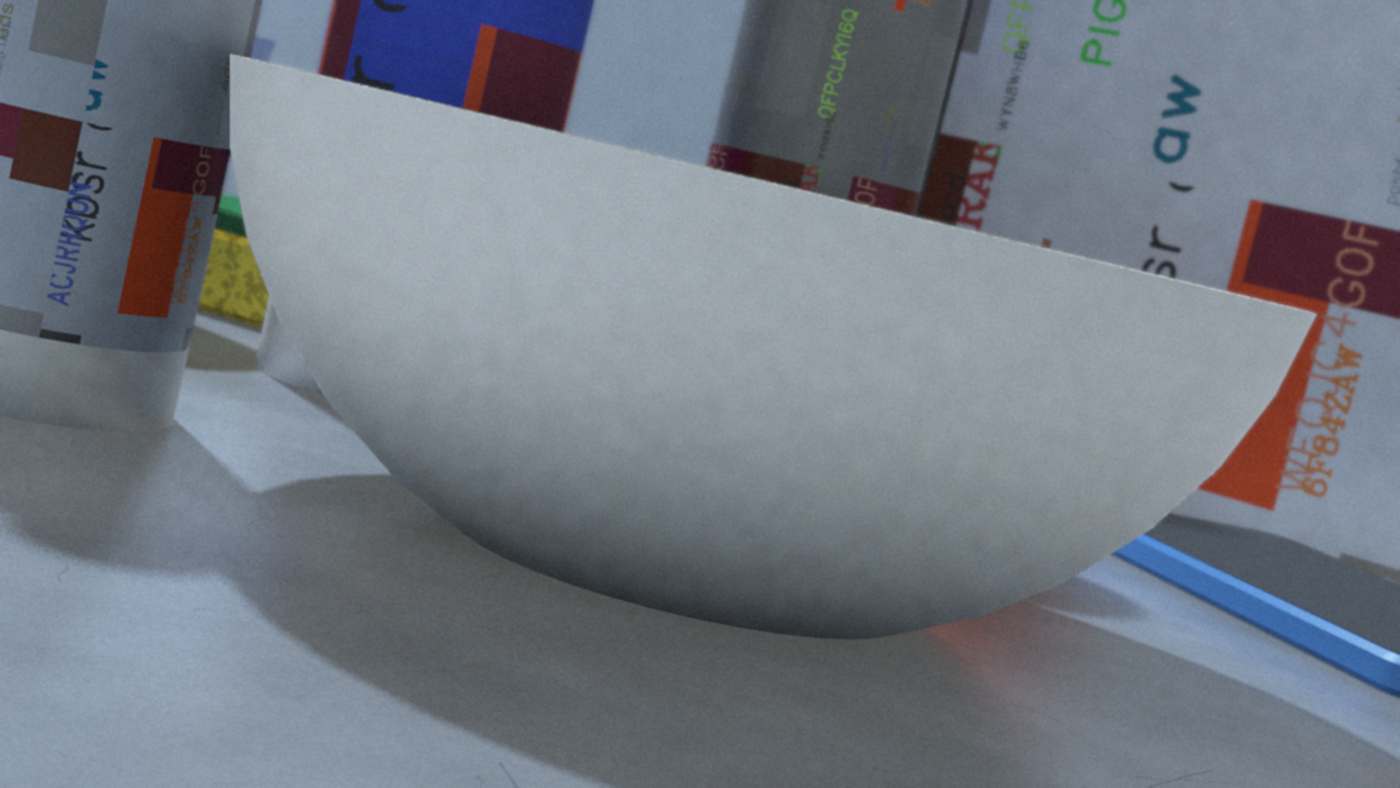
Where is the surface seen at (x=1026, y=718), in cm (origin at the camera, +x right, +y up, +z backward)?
(5.0, -5.0, -32.4)

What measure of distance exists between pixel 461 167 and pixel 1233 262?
1.307 ft

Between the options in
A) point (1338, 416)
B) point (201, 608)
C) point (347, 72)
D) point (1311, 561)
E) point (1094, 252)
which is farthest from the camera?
point (1094, 252)

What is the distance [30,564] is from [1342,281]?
44.5 cm

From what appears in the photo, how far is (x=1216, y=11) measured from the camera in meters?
0.643

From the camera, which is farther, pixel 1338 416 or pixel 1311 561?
pixel 1338 416

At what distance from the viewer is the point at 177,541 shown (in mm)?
307

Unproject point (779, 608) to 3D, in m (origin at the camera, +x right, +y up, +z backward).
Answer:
(0.012, -0.033, -0.327)

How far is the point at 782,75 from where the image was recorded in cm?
49.4

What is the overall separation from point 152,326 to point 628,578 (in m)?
0.110

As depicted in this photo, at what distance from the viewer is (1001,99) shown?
682 millimetres

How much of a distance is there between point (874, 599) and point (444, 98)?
196mm

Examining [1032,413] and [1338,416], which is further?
[1338,416]

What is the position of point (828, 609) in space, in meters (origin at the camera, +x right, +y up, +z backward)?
(0.020, -0.034, -0.327)

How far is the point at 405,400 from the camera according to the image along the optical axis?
1.040 feet

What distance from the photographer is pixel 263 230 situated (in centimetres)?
33.3

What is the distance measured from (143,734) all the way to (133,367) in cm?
17.0

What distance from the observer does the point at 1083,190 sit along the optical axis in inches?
26.17

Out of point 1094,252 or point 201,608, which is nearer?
point 201,608

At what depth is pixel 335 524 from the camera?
0.345m

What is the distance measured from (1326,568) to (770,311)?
0.981 ft

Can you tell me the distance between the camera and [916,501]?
30.3 cm

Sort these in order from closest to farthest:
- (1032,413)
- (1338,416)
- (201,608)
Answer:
(201,608)
(1032,413)
(1338,416)
